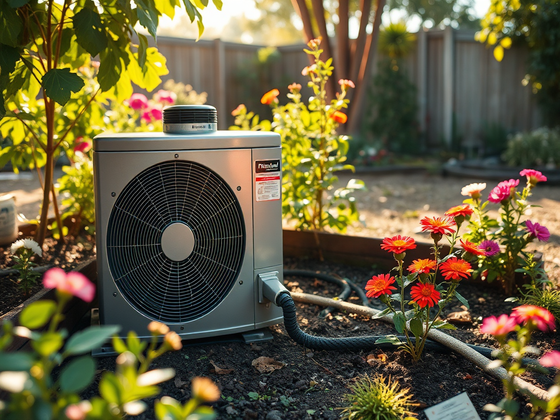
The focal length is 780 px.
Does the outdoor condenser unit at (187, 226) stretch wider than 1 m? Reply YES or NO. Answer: NO.
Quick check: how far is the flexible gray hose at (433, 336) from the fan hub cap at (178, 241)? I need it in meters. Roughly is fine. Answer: 0.8 m.
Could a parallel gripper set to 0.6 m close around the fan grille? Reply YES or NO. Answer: YES.
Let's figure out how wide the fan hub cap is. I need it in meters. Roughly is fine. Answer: 0.1 m.
